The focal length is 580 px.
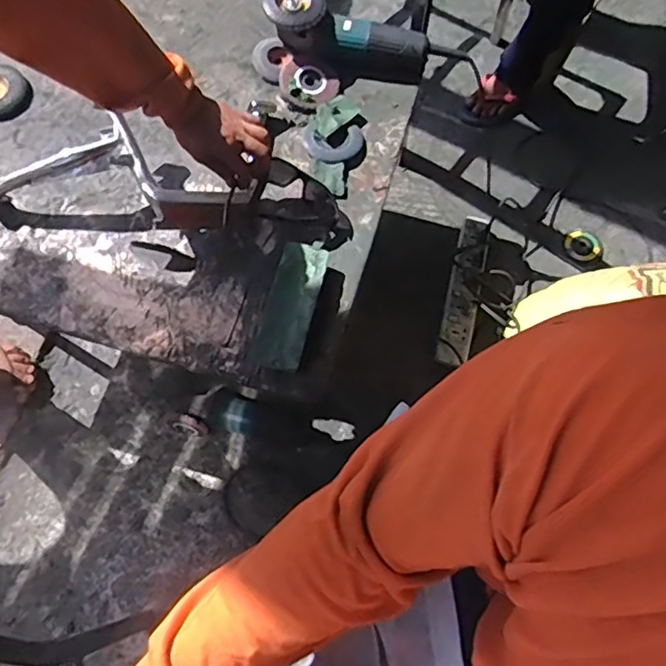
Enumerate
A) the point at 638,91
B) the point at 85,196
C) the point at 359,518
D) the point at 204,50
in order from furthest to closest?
1. the point at 638,91
2. the point at 204,50
3. the point at 85,196
4. the point at 359,518

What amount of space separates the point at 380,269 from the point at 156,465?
61.0 cm

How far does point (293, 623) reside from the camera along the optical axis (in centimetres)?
43.8

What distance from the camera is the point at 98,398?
1173 mm

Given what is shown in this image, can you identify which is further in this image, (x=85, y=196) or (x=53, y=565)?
(x=53, y=565)

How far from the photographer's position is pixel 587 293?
0.95 meters

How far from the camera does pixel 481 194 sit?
1372 mm

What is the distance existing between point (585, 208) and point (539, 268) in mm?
206

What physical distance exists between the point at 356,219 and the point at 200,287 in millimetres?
255

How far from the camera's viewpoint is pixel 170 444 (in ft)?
3.75

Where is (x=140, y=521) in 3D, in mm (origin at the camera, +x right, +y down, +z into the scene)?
(-361, 353, 1088)

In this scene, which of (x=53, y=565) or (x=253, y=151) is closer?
(x=253, y=151)

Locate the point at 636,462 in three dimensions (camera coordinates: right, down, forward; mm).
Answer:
(112, 48, 215)

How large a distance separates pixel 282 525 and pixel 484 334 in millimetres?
779

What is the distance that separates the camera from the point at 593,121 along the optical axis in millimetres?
1494

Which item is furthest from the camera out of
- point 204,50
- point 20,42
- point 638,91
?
point 638,91

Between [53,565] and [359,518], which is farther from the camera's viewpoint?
[53,565]

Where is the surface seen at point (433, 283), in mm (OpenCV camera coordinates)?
(215, -106, 1242)

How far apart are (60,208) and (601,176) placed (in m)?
1.26

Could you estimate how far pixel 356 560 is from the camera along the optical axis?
42.6 centimetres

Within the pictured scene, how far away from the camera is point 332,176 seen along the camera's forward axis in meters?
0.90

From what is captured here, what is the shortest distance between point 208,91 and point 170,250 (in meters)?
0.30

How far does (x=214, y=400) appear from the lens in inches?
43.12
